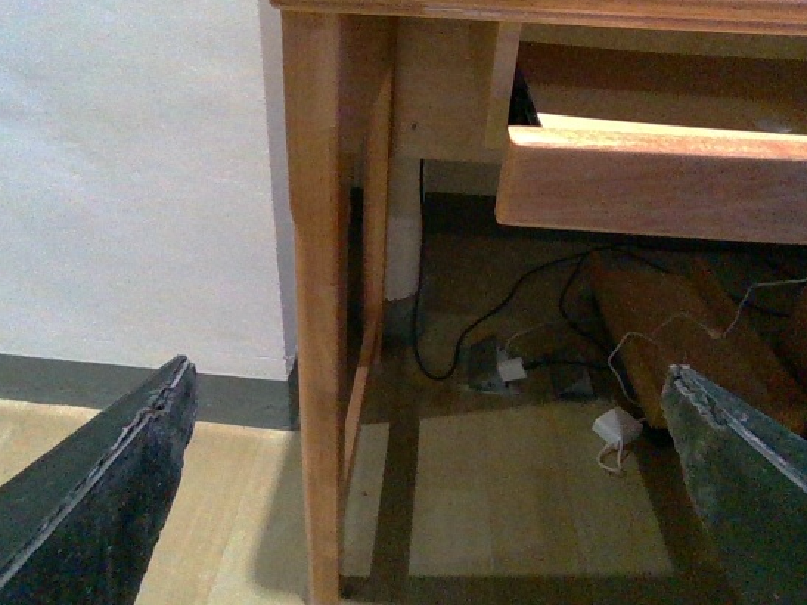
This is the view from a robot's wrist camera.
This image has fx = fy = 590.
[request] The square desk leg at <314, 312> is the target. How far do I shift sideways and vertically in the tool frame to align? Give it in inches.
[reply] Left by 2.3 inches, down by 7.9 inches.
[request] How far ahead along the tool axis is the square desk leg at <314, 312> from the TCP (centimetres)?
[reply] 30.8 centimetres.
